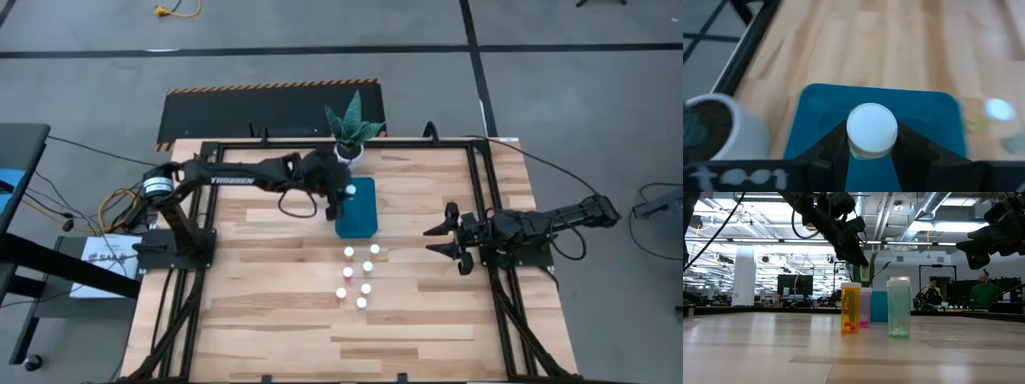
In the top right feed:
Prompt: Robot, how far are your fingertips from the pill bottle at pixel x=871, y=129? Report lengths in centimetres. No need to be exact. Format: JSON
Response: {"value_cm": 2}

